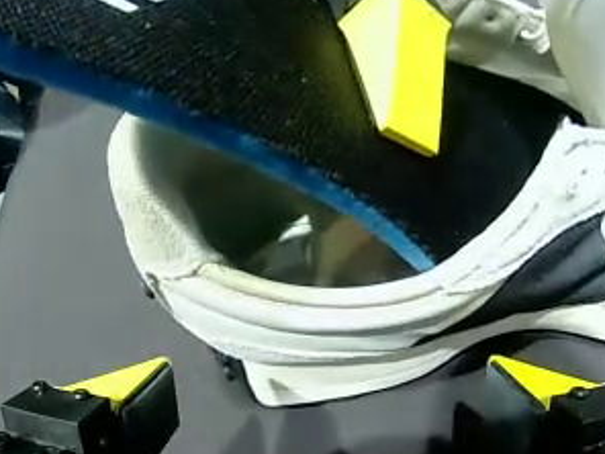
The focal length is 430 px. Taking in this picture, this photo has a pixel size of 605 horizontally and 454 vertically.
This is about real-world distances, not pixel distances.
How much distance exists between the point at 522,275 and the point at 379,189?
0.05 meters

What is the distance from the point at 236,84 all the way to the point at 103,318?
8.39 inches

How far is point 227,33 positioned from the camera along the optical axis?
69 mm

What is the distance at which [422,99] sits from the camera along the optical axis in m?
0.09

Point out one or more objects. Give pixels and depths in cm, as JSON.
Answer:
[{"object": "black insole", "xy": [140, 9], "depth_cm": 5.7}]

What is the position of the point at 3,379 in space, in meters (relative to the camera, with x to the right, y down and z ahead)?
(-0.207, 0.106, 0.233)

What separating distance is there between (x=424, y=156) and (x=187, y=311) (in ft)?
0.24

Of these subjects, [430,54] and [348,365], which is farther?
[348,365]

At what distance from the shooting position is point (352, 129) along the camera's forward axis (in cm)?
8.3

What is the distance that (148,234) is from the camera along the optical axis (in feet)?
0.35

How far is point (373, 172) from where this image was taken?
0.08m

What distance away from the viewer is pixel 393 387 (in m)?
0.17

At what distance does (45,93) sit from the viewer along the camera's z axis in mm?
413

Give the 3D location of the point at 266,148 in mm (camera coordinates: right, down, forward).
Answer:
(-6, -12, 66)

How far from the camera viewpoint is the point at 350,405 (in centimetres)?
17.3

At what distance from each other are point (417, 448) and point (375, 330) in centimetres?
8.5

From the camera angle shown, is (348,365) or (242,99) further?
(348,365)

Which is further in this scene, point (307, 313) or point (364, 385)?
point (364, 385)
